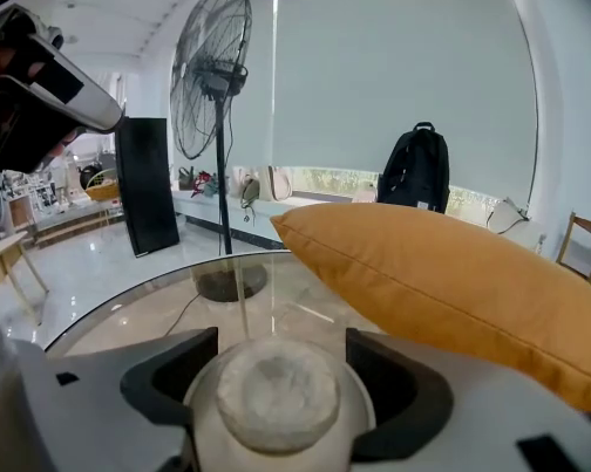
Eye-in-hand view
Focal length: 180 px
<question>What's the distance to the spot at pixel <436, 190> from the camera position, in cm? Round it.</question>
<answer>65 centimeters</answer>
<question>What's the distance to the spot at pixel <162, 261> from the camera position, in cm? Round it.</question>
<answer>104 centimeters</answer>
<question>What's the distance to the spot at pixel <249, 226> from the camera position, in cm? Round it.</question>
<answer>129 centimeters</answer>
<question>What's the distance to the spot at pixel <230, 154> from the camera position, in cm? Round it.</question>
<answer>140 centimeters</answer>
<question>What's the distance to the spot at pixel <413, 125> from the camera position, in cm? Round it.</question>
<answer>75 centimeters</answer>
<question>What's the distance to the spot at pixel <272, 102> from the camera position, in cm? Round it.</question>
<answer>109 centimeters</answer>
